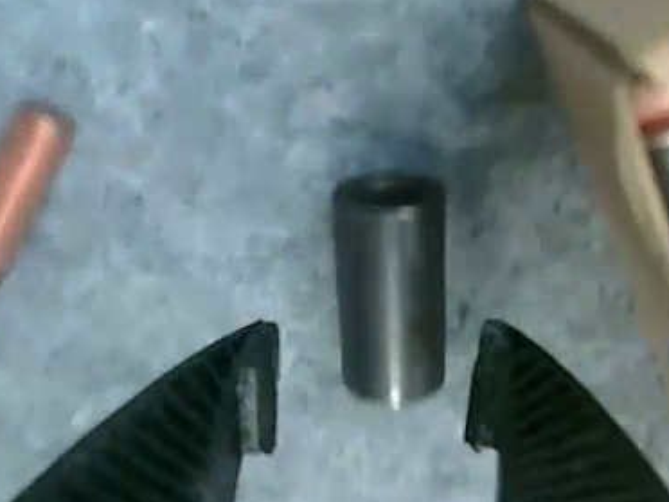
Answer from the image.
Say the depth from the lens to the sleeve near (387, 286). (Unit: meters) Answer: Approximately 0.125 m.
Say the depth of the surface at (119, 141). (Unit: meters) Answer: Approximately 0.131 m.
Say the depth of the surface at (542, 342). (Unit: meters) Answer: Approximately 0.146 m.
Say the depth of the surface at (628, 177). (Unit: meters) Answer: Approximately 0.083 m.
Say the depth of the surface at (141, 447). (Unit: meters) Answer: Approximately 0.099 m.
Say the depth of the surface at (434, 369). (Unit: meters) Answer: Approximately 0.133 m.
